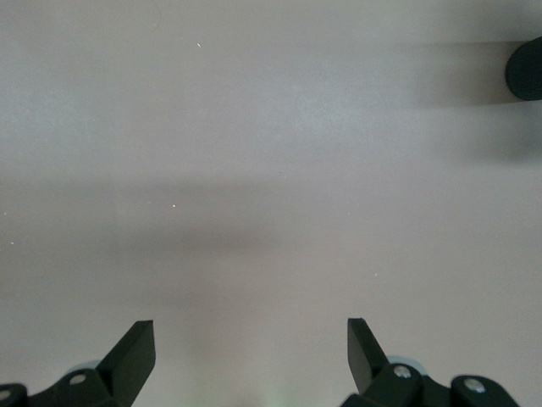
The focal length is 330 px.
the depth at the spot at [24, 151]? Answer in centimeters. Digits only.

57.4

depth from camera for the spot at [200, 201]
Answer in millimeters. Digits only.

586

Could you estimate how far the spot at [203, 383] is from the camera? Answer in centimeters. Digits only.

65.6

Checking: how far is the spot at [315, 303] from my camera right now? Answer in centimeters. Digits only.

62.0

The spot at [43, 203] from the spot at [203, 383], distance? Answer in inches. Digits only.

18.2

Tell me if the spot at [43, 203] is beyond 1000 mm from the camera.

no

